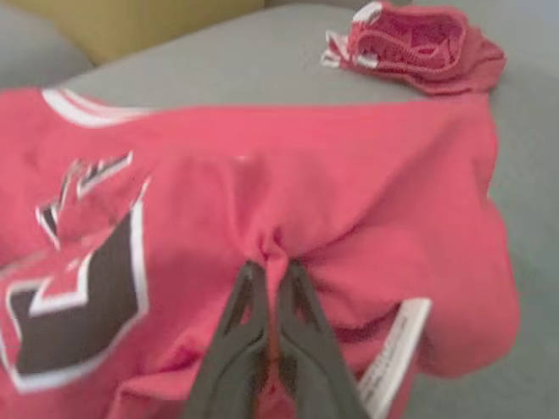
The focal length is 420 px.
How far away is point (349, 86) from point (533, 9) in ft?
1.905

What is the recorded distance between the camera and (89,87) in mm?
377

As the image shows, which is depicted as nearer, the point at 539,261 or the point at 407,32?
the point at 539,261

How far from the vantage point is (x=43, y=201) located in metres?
0.212

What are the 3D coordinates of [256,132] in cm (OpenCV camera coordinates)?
(-1.2, -4.1, 22.8)

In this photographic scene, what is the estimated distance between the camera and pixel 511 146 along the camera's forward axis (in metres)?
0.343

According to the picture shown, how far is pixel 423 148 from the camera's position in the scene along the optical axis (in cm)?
13.5

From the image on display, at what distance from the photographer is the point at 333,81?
40.0 centimetres

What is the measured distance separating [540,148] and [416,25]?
0.170 meters

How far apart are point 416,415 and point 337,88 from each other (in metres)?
0.289

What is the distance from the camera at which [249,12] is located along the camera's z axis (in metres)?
0.713

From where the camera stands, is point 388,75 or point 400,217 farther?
point 388,75

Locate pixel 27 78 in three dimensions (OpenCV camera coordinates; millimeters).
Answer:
(-301, -157, 494)

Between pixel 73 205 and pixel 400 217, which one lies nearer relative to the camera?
pixel 400 217

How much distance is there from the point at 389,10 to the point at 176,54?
21.8 centimetres

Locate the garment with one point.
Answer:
[322, 175]

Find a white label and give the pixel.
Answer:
[394,356]

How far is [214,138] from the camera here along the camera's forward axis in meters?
0.233

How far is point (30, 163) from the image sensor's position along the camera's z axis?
0.245 m
